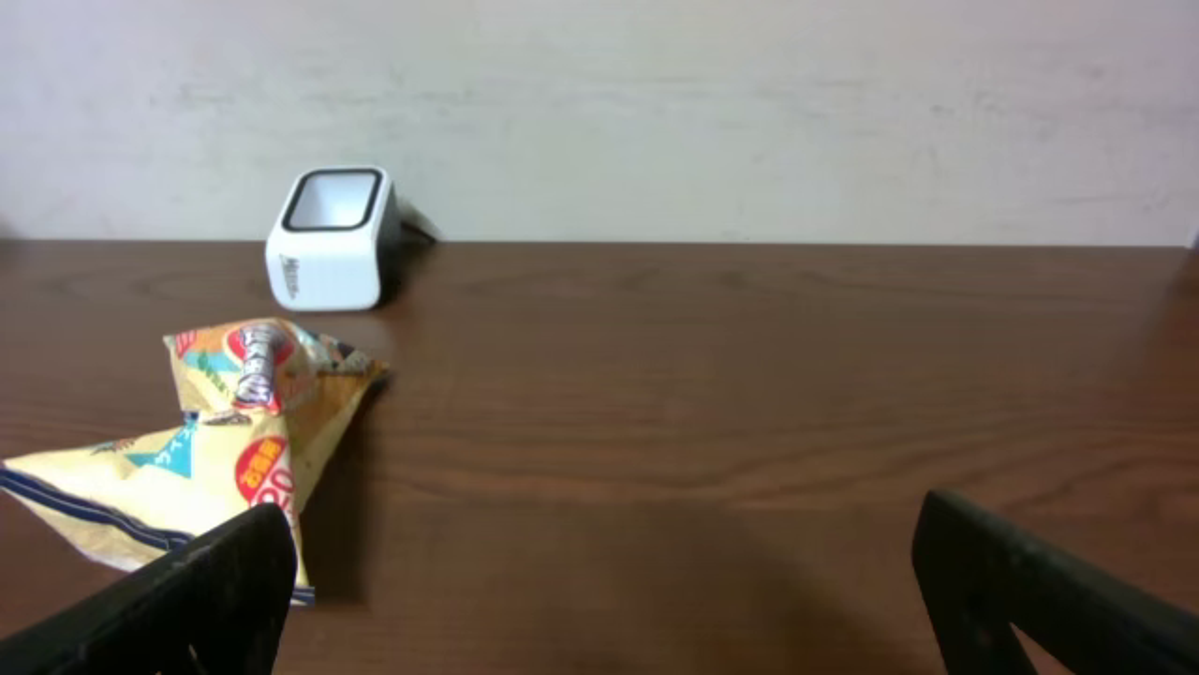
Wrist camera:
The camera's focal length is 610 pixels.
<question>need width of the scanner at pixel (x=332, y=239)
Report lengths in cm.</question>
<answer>8.7</answer>
